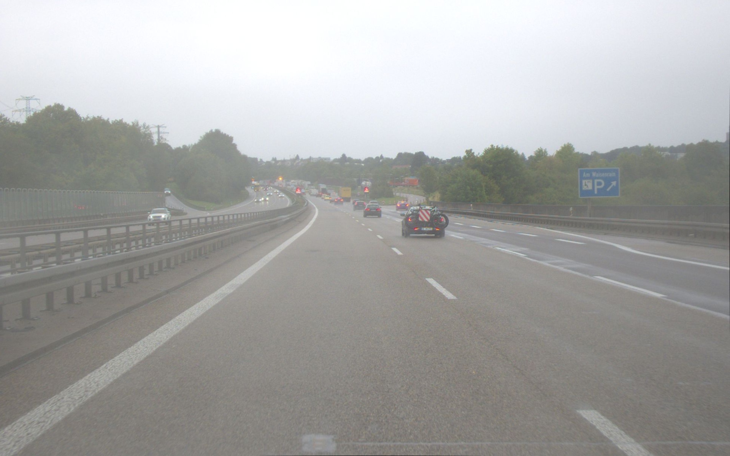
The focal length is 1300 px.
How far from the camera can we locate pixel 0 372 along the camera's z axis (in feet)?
37.0

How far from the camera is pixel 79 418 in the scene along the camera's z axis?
9.44m

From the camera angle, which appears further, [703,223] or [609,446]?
[703,223]

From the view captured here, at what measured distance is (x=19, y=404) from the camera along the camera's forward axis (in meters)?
10.0

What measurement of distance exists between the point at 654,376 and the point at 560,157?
6701cm

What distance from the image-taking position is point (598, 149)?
7777 cm

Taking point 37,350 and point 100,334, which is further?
point 100,334

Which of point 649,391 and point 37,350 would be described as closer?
point 649,391

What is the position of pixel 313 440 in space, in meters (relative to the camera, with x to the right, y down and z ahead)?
(-0.32, 1.42, 8.55)

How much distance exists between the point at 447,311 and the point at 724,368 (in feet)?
22.7

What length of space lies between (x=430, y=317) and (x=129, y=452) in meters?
10.4

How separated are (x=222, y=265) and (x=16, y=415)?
21769 millimetres

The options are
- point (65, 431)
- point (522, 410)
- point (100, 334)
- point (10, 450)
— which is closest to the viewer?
point (10, 450)

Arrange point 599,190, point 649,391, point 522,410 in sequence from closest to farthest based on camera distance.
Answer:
point 522,410 → point 649,391 → point 599,190

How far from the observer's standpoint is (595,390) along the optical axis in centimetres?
1108

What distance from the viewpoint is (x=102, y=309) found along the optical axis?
59.4 ft

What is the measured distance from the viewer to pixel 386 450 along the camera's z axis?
8.32 m

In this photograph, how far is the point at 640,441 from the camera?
858 cm

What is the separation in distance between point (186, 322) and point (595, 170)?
62.9 meters

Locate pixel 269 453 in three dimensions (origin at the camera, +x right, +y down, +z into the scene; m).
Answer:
(-0.57, 1.42, 8.08)

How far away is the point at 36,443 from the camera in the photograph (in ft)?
27.9

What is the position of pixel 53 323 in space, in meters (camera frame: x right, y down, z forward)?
(-3.77, 1.21, 15.87)

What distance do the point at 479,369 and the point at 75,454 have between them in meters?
5.24
